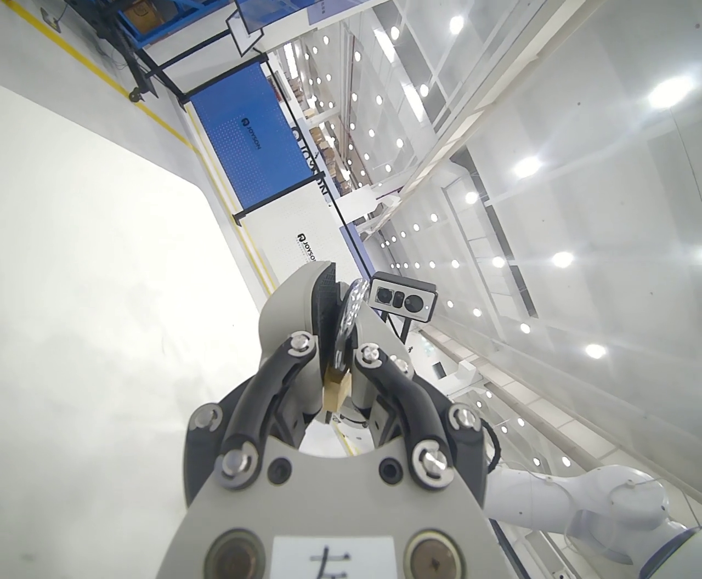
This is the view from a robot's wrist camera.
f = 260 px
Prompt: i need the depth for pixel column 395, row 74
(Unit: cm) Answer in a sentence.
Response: The distance between the lens and pixel column 395, row 74 is 494.6 centimetres.

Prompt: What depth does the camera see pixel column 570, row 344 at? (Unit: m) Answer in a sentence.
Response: Pixel column 570, row 344 appears at a camera distance of 4.511 metres.

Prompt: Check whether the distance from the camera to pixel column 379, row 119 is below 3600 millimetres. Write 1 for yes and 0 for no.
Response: 0

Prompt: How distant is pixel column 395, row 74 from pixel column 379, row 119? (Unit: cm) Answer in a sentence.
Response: The straight-line distance between pixel column 379, row 119 and pixel column 395, row 74 is 122.1 centimetres.

